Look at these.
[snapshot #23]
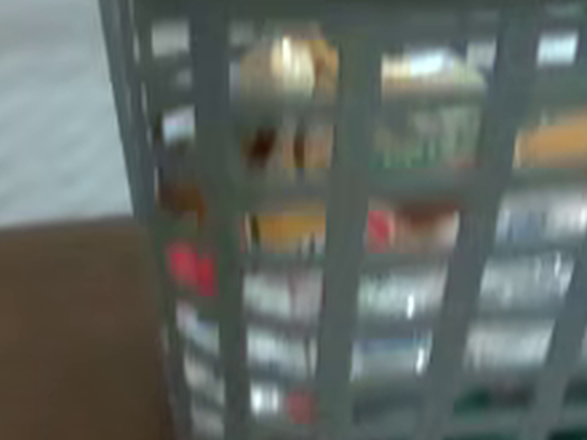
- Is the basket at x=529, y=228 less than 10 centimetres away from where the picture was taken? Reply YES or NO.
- NO
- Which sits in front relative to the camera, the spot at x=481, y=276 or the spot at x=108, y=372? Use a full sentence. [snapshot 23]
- Of the spot at x=481, y=276 and the spot at x=108, y=372, nearest the camera position is the spot at x=481, y=276.
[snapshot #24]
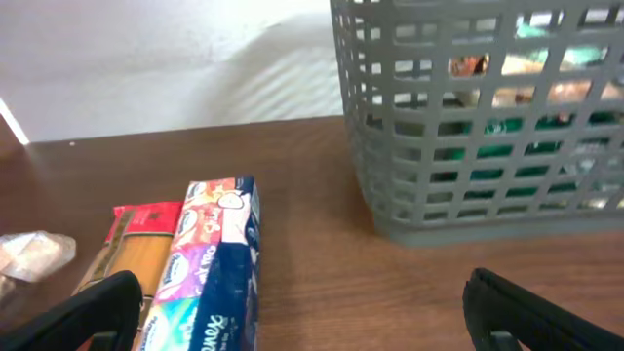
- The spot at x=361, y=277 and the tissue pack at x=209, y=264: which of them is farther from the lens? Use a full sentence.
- Measured from the camera, the farther of the spot at x=361, y=277 and the tissue pack at x=209, y=264 is the spot at x=361, y=277.
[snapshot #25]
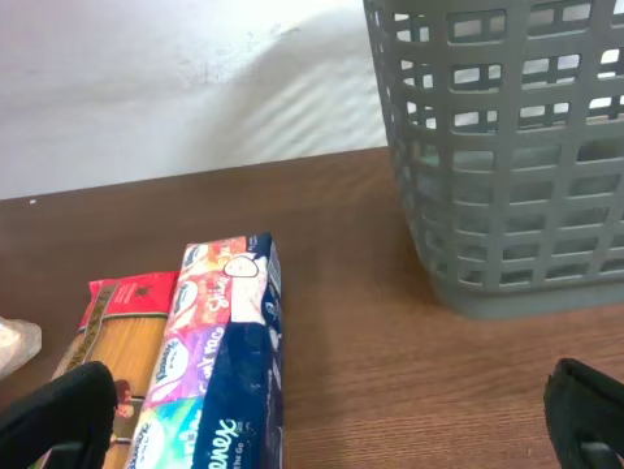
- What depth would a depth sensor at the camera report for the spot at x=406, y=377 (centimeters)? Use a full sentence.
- The camera is separated from the spot at x=406, y=377 by 28.5 centimetres.
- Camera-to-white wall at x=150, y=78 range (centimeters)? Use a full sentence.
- Measured from the camera, the white wall at x=150, y=78 is 56.5 centimetres away.
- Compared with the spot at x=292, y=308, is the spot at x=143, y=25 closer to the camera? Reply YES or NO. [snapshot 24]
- NO
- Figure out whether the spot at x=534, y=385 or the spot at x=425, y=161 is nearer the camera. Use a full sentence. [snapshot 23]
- When the spot at x=425, y=161 and the spot at x=534, y=385 are compared by distance to the camera, the closer is the spot at x=425, y=161.
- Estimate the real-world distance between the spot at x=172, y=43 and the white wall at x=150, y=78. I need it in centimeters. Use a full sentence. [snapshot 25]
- Measured point to point, the spot at x=172, y=43 and the white wall at x=150, y=78 are 5.7 centimetres apart.
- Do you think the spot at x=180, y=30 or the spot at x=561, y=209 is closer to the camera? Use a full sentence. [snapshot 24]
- Of the spot at x=180, y=30 and the spot at x=561, y=209, the one in front from the camera's view is the spot at x=561, y=209.
